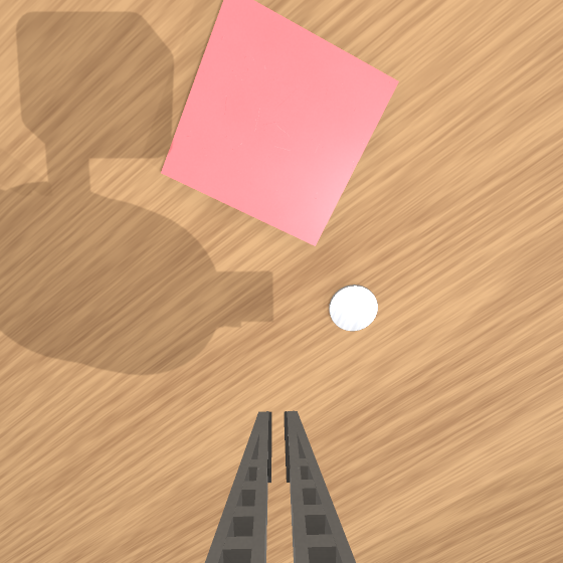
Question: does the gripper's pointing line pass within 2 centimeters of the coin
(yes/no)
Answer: No

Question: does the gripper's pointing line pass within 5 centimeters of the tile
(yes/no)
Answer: No

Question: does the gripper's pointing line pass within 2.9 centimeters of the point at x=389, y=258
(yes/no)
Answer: No

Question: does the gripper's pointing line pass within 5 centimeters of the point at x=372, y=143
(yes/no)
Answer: No

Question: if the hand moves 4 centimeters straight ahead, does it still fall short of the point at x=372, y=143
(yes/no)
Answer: Yes

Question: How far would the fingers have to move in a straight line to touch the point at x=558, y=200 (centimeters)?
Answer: 15.4 centimeters

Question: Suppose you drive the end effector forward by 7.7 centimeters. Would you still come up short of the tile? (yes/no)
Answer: No

